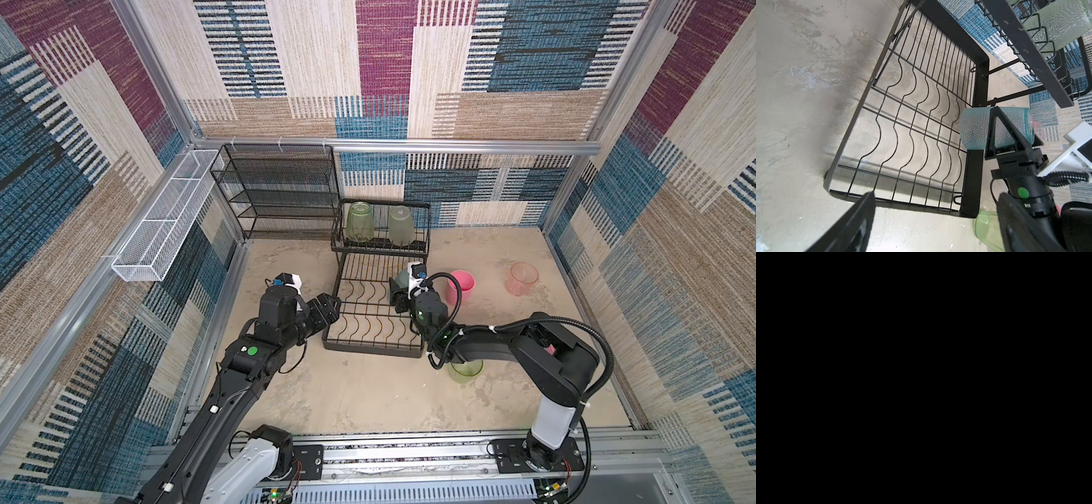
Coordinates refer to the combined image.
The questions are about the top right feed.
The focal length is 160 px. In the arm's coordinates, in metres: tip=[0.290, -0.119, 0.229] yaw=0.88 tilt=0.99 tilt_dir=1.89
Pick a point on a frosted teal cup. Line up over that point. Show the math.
Frosted teal cup: pixel (974, 129)
Where the gripper would land: (849, 181)
Gap right in the picture ≈ 0.170 m
Gap up in the picture ≈ 0.081 m
Picture right, in the arm's axes = (cos(yaw), sin(yaw)) = (cos(0.88), sin(0.88)) = (0.637, 0.771)
Picture up, in the arm's axes = (-sin(yaw), cos(yaw)) = (-0.771, 0.637)
Move = gap right · picture right + gap up · picture up = 0.170 · (0.637, 0.771) + 0.081 · (-0.771, 0.637) = (0.046, 0.183) m
Target = tip + move = (0.290, -0.119) + (0.046, 0.183) = (0.336, 0.064) m
Distance to move = √(0.046² + 0.183²) = 0.189 m
Lined up to begin with (within 0.02 m)? 0.189 ≥ 0.02, so no
